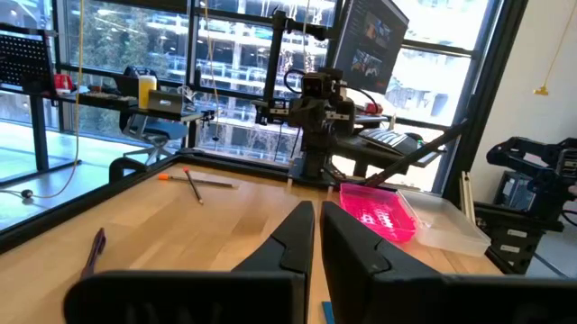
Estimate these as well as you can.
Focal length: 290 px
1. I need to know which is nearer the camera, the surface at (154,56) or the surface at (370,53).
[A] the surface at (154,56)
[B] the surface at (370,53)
B
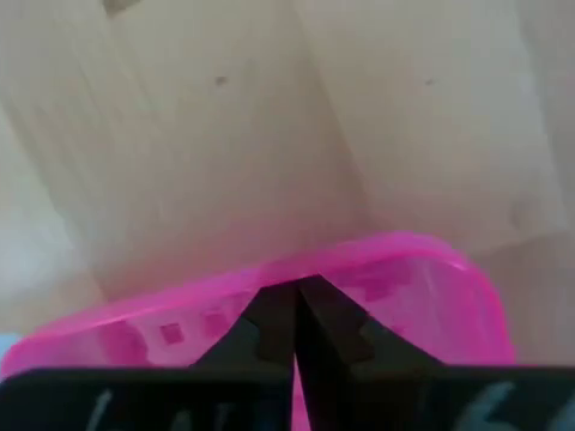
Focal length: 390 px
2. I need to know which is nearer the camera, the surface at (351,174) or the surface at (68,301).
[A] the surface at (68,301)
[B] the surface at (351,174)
B
